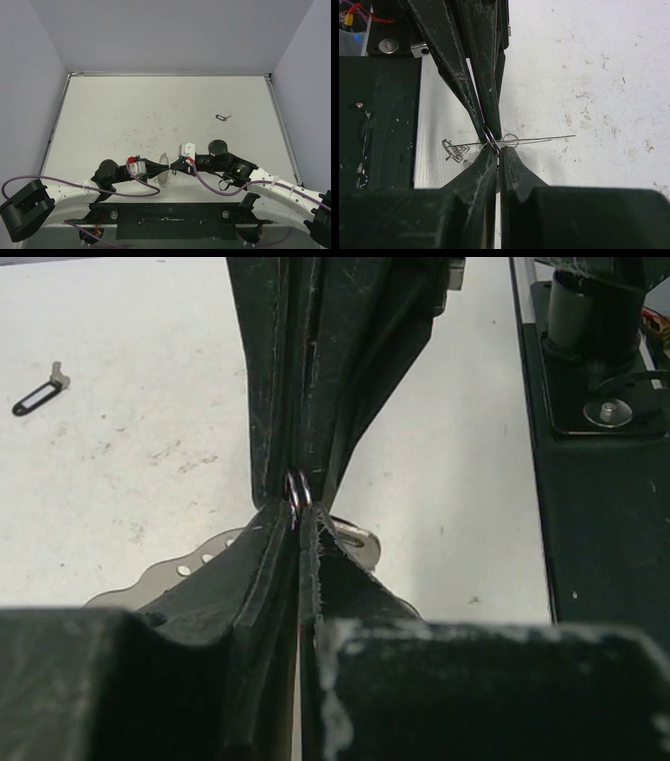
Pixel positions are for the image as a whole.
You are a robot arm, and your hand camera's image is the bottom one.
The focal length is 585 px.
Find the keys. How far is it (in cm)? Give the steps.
Position in the image: (39, 395)
Edge pixels: (23, 415), (62, 373)
Size in pixels = sqrt((62 - 23)^2 + (415 - 373)^2) = 57 px
Actual size ≈ 5.2 cm
Depth = focal length * actual size / size in pixels = 585 * 5.2 / 57 = 53.4 cm
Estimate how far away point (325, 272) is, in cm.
13.7
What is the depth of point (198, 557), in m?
0.36
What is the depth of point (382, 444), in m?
0.41
